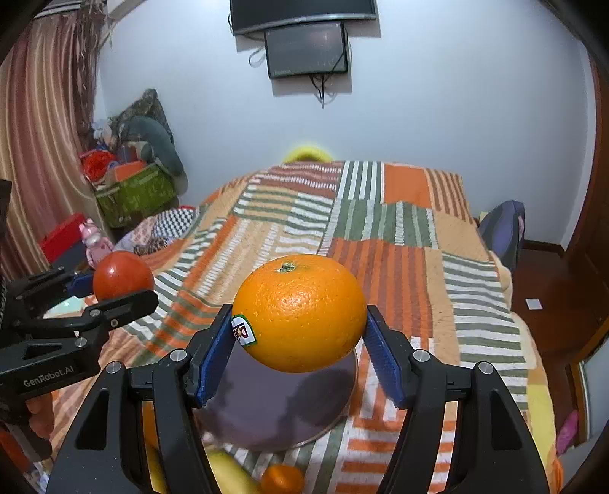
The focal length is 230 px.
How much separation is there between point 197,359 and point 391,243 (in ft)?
1.25

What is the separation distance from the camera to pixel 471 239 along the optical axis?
39.2cm

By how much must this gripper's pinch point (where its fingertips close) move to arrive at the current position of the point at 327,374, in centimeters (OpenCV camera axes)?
(3.0, 9.3, 9.6)

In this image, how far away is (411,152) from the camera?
3.524ft

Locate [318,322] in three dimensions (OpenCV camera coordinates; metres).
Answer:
(0.008, 0.027, 0.086)

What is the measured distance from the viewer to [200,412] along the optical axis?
0.20 metres

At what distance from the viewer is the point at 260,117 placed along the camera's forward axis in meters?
1.14

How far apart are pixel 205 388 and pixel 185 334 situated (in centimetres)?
28.6

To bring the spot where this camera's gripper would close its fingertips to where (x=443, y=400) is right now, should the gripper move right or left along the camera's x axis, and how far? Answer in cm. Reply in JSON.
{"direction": "right", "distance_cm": 4.0}

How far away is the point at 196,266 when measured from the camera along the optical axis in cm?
36.9

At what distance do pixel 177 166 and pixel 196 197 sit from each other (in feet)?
0.93

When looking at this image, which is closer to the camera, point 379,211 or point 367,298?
point 367,298

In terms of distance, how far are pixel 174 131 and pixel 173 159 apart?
8.01 inches

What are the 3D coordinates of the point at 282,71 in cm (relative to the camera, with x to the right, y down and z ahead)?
(-7.6, -88.3, 90.0)

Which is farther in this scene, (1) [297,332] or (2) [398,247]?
(2) [398,247]

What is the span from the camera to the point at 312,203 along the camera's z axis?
19.07 inches

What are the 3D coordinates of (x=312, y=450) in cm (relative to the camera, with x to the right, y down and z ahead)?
(1.4, 18.5, 16.1)

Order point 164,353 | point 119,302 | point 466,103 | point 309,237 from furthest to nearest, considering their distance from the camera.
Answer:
point 466,103 → point 309,237 → point 164,353 → point 119,302

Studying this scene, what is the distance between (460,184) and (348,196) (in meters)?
0.35

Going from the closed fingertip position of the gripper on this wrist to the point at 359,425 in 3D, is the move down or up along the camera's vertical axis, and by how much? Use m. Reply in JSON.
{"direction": "down", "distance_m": 0.131}

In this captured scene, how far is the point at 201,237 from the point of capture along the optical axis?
49.3 cm

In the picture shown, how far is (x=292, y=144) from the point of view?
1.21 m

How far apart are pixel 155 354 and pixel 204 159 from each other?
139.3 centimetres

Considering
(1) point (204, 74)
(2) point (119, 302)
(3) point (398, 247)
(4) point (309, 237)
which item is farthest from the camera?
(1) point (204, 74)

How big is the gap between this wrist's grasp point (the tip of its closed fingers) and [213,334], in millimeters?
58

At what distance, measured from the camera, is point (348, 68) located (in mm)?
884

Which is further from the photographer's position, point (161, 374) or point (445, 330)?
point (445, 330)
